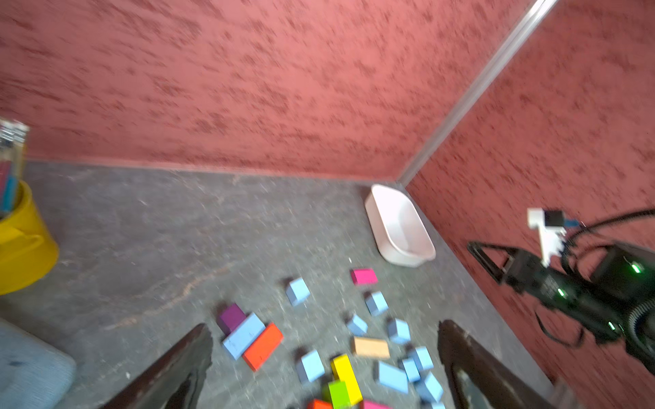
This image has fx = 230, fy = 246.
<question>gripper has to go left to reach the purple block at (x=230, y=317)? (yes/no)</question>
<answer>Yes.</answer>
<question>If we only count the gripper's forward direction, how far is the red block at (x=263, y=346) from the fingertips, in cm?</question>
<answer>16.4 cm.</answer>
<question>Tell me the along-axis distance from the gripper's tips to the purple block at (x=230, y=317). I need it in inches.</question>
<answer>7.0 in from the fingertips.</answer>
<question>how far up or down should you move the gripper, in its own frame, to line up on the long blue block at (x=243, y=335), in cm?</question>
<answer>It's 24.6 cm down.</answer>
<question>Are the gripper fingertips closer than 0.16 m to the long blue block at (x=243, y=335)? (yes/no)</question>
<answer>No.</answer>
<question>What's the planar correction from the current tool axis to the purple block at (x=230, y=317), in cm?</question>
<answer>Shift 14.4 cm to the left and 21.8 cm down.</answer>
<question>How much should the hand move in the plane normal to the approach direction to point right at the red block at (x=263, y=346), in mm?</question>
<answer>To center the red block at (x=263, y=346) on the tool axis, the gripper moves 95 mm to the left and 261 mm down.</answer>
